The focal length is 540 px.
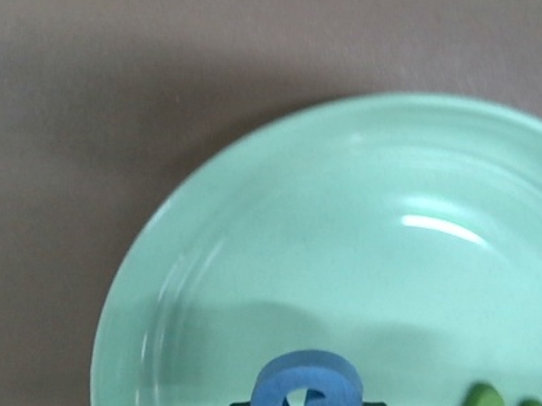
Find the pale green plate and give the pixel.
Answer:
(175, 247)

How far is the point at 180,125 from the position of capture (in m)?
0.181

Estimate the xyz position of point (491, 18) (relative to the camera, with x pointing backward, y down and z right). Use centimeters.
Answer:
(-16.6, -5.9, 7.0)

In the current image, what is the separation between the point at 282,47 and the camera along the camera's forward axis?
6.87 inches

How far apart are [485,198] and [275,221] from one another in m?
0.069

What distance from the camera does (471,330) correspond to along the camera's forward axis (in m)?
0.177

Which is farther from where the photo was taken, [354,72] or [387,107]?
[354,72]

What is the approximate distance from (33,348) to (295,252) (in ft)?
0.325

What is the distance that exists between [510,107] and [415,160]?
0.038 m

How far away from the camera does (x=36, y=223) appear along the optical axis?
0.190 meters

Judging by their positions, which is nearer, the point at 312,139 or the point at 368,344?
the point at 312,139

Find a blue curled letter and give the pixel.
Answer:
(305, 398)

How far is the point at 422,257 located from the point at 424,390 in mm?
49

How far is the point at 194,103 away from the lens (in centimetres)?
18.0

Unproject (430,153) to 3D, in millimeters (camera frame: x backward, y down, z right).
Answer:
(-164, -16, 50)

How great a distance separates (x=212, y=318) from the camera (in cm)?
18.2

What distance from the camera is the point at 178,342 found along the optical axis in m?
0.183

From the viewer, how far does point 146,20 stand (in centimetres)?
17.8
